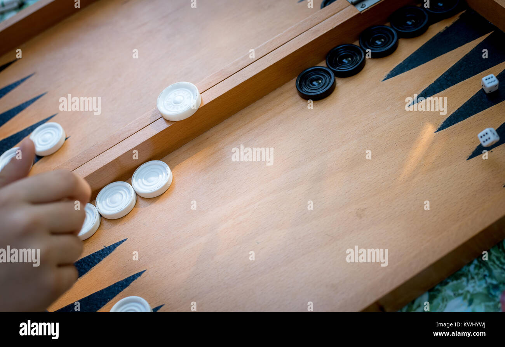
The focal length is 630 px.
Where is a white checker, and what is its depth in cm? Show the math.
Location: (178, 101)
Opposite edges: (159, 110), (198, 92)
Size in pixels = √((198 − 159)² + (110 − 92)²) = 43 px
Real size ≈ 3.0 cm
Depth = focal length × real size / size in pixels = 630 × 3.0 / 43 = 44.0 cm
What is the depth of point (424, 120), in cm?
42.5
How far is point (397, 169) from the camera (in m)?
0.411
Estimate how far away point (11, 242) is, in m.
0.335
